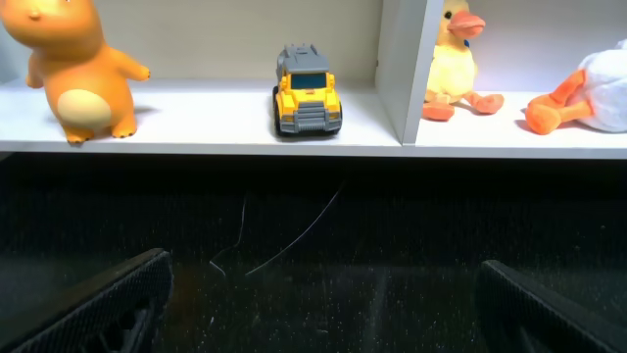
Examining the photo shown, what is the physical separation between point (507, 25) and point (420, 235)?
28.2 centimetres

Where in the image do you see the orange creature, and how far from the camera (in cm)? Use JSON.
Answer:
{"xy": [72, 64], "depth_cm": 26.2}

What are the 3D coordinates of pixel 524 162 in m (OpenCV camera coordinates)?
(0.304, -0.021, 0.440)

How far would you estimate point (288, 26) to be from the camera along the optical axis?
420mm

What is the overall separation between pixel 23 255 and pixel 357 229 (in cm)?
32.9

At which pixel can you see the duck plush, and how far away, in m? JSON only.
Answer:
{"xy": [458, 59], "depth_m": 0.340}

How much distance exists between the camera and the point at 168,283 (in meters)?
0.101

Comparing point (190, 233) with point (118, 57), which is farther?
point (190, 233)

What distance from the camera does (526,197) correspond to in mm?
375

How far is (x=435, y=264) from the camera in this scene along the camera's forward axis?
29.3cm

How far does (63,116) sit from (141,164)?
0.171m

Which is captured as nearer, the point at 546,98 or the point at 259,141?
the point at 259,141

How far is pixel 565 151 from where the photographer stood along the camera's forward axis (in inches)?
11.52

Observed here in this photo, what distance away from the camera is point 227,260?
0.978ft

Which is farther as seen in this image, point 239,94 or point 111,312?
point 239,94

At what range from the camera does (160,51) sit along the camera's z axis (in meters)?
0.443

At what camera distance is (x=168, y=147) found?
0.988ft

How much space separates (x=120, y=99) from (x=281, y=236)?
201mm

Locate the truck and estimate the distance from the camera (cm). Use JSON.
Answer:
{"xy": [306, 88], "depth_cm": 28.9}

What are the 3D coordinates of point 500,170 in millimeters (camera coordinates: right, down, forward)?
(261, -9, 425)
